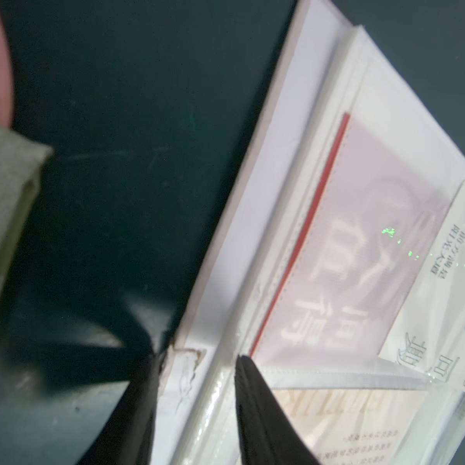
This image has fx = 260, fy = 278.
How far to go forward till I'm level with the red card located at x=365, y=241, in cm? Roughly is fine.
4 cm ahead.
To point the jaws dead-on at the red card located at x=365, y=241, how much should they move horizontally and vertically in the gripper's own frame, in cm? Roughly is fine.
Move 7 cm to the right and 3 cm up.
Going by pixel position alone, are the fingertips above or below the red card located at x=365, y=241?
The fingertips appear below the red card located at x=365, y=241 in the image.
